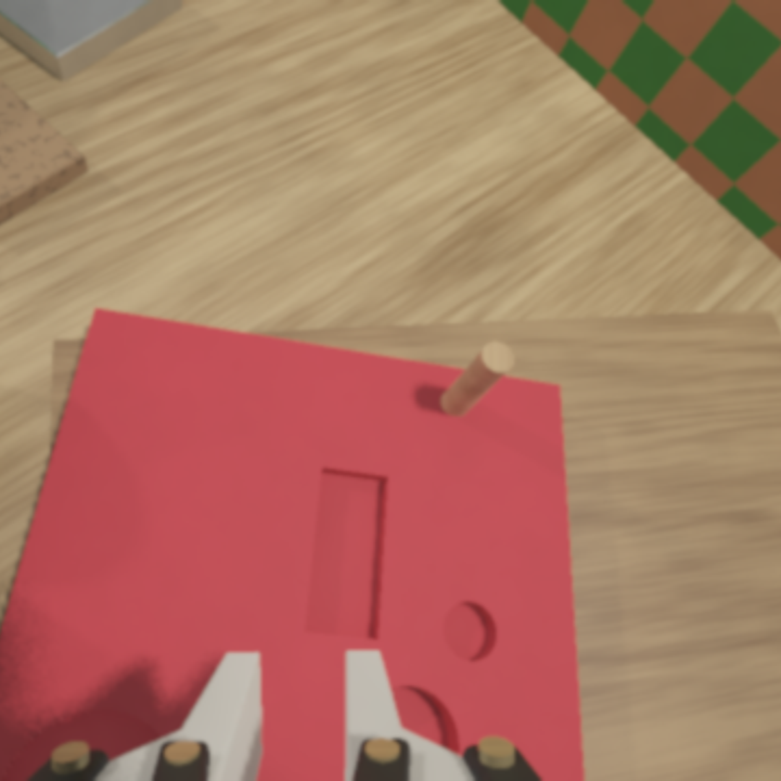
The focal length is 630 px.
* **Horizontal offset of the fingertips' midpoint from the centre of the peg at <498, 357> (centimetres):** 11.6 cm
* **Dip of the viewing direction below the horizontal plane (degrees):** 62 degrees
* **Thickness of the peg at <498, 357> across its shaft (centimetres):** 1.1 cm
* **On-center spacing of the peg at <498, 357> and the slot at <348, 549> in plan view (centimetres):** 6.8 cm
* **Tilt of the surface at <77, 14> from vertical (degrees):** 90 degrees
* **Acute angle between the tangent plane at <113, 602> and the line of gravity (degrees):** 90 degrees
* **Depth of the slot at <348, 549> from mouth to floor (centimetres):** 0.7 cm
